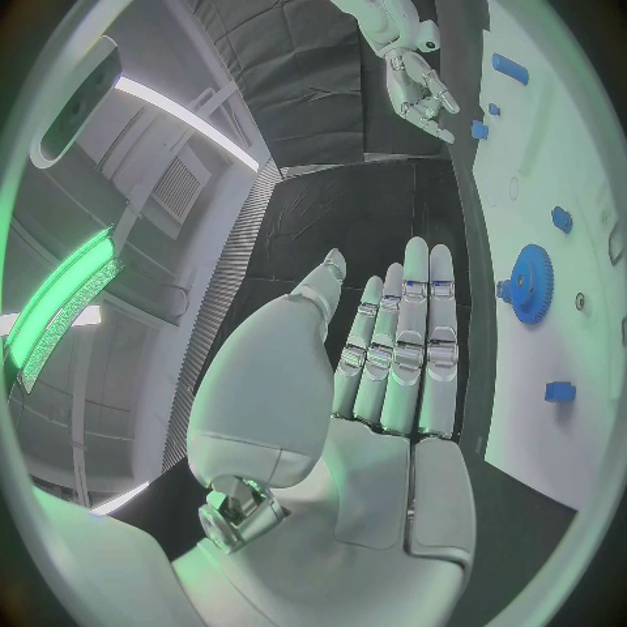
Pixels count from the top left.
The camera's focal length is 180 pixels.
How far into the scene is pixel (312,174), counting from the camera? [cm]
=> Approximately 130.3 cm
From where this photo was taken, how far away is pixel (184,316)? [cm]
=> Approximately 162.4 cm
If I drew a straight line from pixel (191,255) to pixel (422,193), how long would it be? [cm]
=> Approximately 228.2 cm
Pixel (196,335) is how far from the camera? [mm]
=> Approximately 1489 mm
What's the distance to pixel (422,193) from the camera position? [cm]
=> Approximately 84.9 cm
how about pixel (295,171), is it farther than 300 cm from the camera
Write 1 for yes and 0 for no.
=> 0
